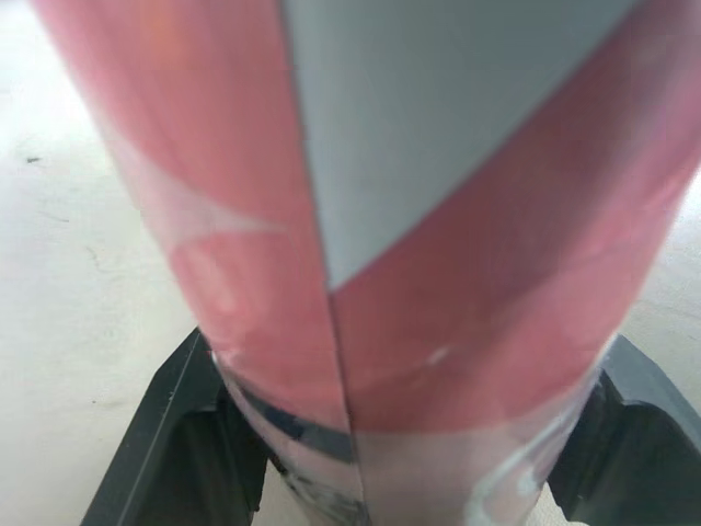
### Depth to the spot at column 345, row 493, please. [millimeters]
61 mm

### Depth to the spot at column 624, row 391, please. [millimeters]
61 mm

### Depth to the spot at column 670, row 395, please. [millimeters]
63 mm

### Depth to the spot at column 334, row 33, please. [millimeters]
41 mm

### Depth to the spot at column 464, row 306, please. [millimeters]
49 mm

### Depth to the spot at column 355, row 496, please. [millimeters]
60 mm

